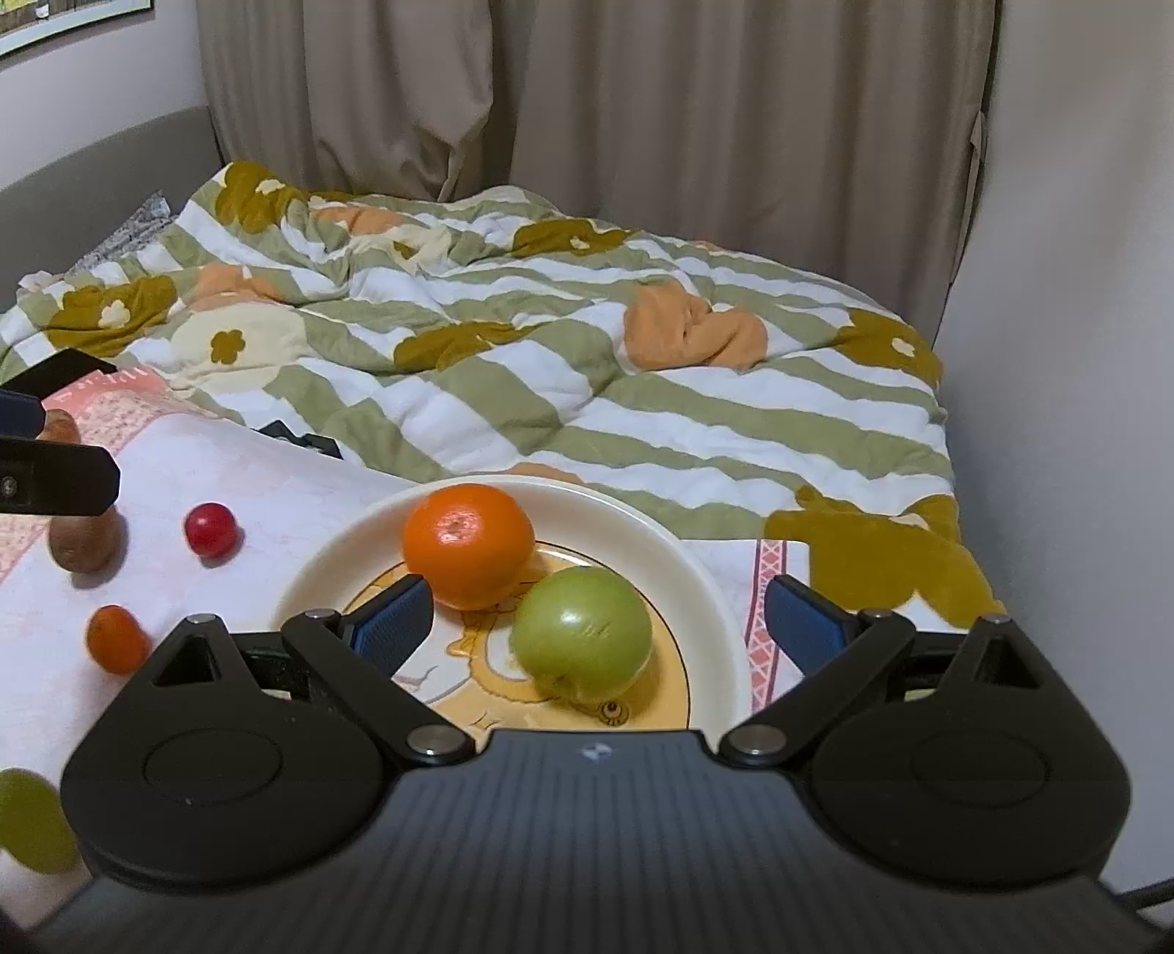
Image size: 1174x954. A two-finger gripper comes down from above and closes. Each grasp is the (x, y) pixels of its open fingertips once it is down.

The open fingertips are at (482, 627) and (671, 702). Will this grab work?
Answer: Yes

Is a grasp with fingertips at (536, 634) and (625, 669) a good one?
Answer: No

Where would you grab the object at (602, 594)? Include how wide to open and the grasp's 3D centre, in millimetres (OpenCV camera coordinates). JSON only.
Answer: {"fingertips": [[490, 605], [687, 677]], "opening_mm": 88, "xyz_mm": [-4, 77, 214]}

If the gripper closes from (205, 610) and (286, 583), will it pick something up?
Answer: No

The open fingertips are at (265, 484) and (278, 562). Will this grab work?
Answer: No

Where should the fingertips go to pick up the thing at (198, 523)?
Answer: [[207, 582], [223, 500]]

